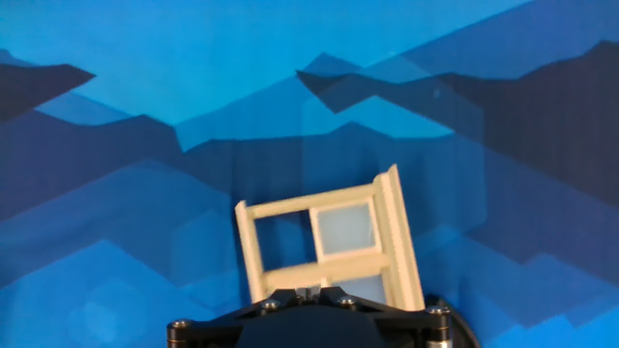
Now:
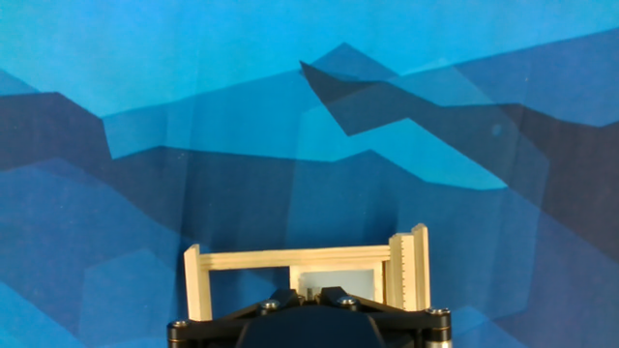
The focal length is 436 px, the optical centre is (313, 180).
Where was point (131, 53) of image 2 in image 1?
[185, 82]
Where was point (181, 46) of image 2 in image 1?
[216, 72]
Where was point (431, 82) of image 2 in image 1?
[386, 68]
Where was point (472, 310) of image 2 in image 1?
[444, 225]
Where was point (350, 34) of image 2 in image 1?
[325, 45]
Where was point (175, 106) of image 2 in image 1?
[217, 112]
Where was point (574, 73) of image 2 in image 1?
[488, 45]
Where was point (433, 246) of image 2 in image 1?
[408, 182]
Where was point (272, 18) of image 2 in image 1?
[272, 44]
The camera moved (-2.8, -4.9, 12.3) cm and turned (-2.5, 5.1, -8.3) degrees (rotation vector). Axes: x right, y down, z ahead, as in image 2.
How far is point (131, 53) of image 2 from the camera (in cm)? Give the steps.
Same point in image 1: (185, 82)
Lens distortion: small
Without the rotation = (185, 82) rotated by (2.5, -5.1, 8.3) degrees = (158, 37)
Parallax in x = 158 − 131 = 27 px
Pixels from centre = 158 − 313 = -155 px
Depth = (focal length × move right − pixels from centre × move ahead) / parallax = (436 × (-2.8) − (-155) × 12.3) / 27 = (-1220.8 − (-1906.5)) / 27 = 685.7 / 27 = 25.4 cm
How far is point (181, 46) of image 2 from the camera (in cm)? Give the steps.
Same point in image 1: (216, 72)
Lens distortion: small
Without the rotation = (216, 72) rotated by (2.5, -5.1, 8.3) degrees = (192, 33)
Parallax in y = 33 − 46 = -13 px
Pixels from centre = 33 − 180 = -147 px
Depth = (focal length × move down − pixels from centre × move ahead) / parallax = (436 × (-4.9) − (-147) × 12.3) / (-13) = (-2136.4 − (-1808.1)) / (-13) = -328.3 / (-13) = 25.3 cm
